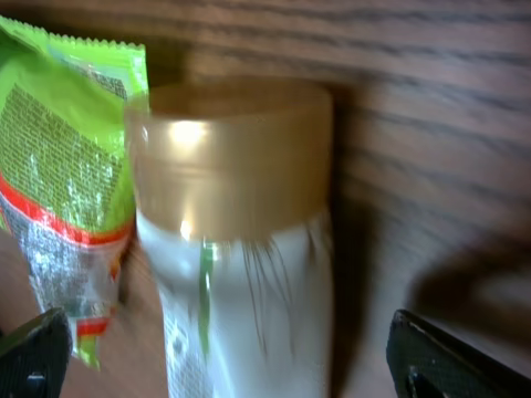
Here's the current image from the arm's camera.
Would it be false to say the gold cap seen at (228, 136) is to the right of the green packet seen at (69, 77) from the camera's view?
A: no
B: yes
A
After a horizontal flip of the picture, would the gold cap seen at (228, 136) sit further to the right or left than the green packet seen at (69, 77)?
A: left
B: right
A
